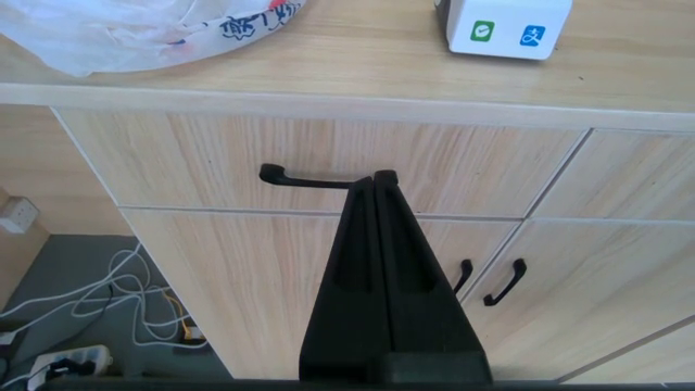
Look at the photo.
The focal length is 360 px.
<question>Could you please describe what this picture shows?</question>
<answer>The picture shows a black gripper before a pale wood-grain cabinet, with a plastic bag and a white device on top and tangled cables on the floor to the left.</answer>
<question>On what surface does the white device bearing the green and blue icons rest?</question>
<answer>The white device rests on the wooden countertop.</answer>
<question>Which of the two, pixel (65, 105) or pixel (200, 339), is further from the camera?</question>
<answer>pixel (200, 339)</answer>
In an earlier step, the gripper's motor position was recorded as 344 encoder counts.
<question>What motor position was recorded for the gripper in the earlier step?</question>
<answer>344 encoder counts</answer>
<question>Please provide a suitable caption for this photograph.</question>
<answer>A black gripper is positioned in front of a light wooden cabinet with black handles.</answer>
